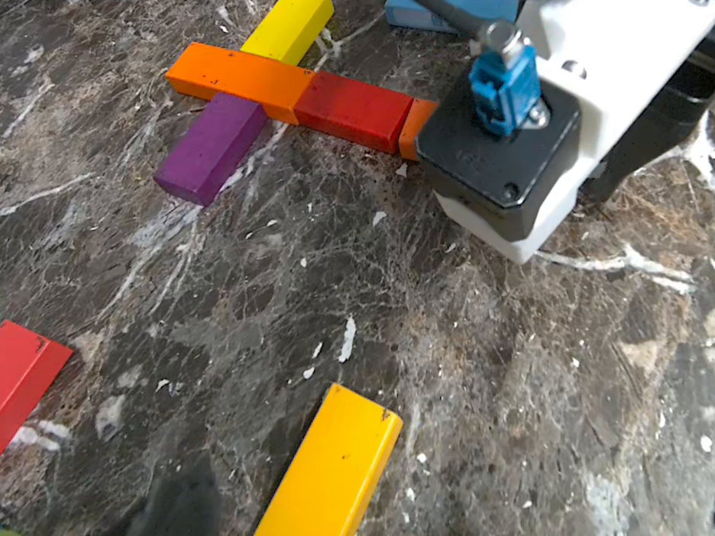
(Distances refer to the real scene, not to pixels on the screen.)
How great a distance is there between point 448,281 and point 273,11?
0.670 ft

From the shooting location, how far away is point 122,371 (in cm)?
25.9

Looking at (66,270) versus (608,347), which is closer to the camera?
(608,347)

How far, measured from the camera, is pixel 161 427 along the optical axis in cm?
24.2

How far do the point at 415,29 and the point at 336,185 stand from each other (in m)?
0.12

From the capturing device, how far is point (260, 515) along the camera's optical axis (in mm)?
216

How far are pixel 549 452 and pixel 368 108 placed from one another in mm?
177

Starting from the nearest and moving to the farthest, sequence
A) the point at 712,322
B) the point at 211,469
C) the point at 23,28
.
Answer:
the point at 712,322, the point at 211,469, the point at 23,28

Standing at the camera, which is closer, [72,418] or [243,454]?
[243,454]

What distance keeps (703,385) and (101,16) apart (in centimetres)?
42.7

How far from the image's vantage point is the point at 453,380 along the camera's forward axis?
0.708 ft

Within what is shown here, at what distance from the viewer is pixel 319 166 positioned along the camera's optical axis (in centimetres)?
28.0

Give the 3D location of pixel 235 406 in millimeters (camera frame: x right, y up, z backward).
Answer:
(-48, -52, -237)

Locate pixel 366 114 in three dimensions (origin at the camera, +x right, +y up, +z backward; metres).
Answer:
(0.006, 0.076, -0.269)

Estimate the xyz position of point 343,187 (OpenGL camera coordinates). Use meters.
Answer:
(-0.006, 0.040, -0.271)

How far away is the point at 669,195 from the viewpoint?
22.1cm

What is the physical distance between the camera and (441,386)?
21.6cm

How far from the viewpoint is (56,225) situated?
306 millimetres

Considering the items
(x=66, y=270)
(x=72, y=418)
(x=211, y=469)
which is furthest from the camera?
(x=66, y=270)

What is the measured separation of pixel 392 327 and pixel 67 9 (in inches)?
13.42

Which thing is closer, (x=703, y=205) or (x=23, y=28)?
(x=703, y=205)

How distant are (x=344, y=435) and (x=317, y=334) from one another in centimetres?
4.9

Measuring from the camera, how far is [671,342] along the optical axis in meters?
0.20
